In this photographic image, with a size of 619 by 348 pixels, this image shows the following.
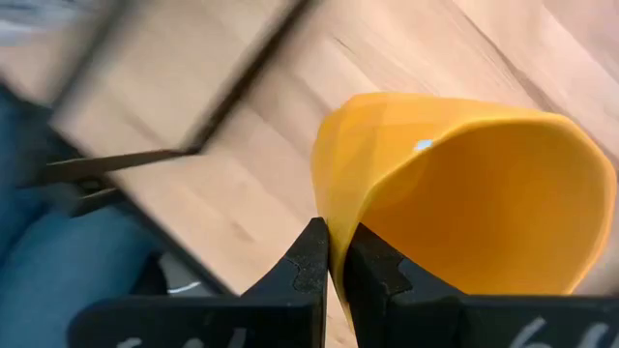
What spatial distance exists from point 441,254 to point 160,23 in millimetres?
274

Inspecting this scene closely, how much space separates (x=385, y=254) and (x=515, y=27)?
0.274 m

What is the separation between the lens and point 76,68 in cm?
30.8

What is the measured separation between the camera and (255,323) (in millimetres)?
35

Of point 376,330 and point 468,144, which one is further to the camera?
point 468,144

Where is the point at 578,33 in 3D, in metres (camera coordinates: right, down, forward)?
(0.216, -0.115, 0.251)

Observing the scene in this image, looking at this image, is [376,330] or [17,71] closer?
[376,330]

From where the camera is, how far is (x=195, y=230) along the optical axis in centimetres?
31.5

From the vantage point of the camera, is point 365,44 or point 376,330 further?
point 365,44

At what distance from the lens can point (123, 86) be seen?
0.969 ft

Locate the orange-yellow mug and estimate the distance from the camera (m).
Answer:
(484, 184), 0.135 m

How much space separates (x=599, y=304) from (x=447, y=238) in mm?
117

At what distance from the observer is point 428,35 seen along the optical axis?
0.265 m

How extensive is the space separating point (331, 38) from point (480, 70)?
0.130 metres

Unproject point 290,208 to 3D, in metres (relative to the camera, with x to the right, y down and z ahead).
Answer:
(-0.019, 0.031, 0.300)

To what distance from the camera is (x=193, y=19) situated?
250mm

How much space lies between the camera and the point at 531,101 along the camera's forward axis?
261 millimetres

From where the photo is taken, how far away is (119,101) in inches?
11.86
